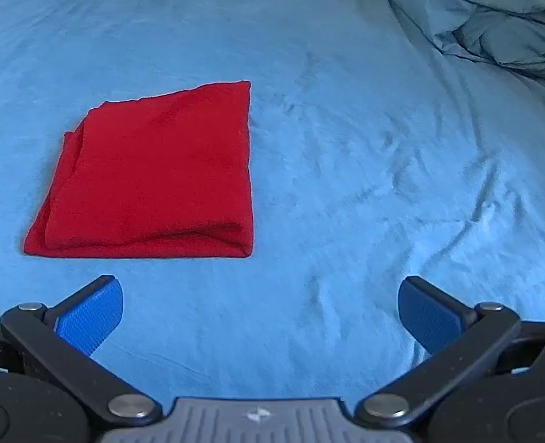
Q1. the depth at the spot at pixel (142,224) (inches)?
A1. Around 15 in

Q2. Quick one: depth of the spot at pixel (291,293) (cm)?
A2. Around 36 cm

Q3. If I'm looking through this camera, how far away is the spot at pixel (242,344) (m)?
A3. Around 0.32 m

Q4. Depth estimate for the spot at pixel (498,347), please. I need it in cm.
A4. Around 8 cm

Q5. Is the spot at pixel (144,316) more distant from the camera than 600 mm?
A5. No

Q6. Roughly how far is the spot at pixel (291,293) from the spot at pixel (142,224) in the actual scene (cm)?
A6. Around 15 cm

